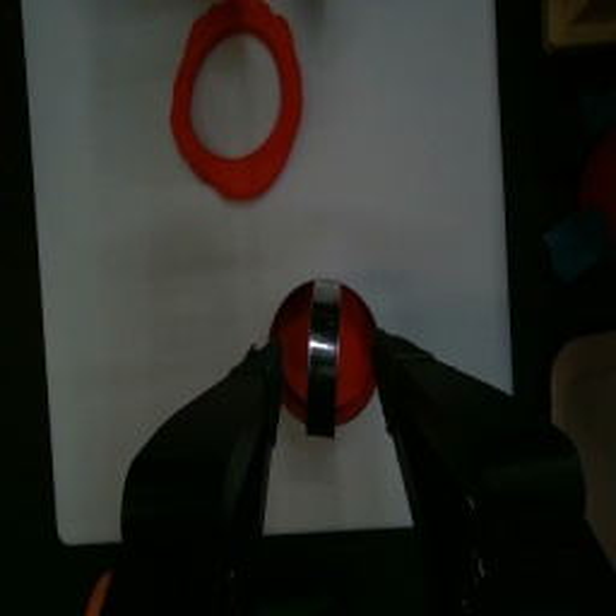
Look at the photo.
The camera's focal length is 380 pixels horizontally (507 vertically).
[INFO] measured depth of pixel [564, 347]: 21.4 centimeters
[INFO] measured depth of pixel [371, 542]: 22.4 centimeters
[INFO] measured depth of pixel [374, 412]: 22.0 centimeters
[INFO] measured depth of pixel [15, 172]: 22.7 centimeters
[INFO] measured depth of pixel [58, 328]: 22.9 centimeters
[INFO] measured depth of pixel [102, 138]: 22.3 centimeters
